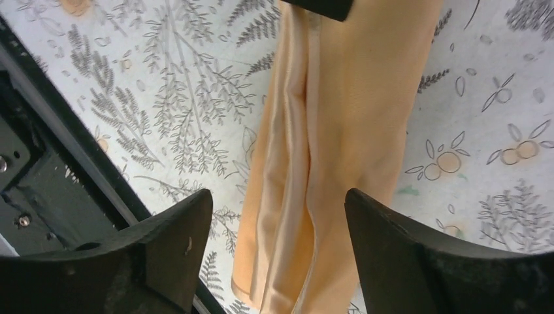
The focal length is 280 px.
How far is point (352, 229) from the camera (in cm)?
13.6
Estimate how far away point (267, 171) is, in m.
0.16
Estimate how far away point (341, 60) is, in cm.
13.8
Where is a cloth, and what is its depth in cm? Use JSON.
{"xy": [349, 67], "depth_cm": 13.8}
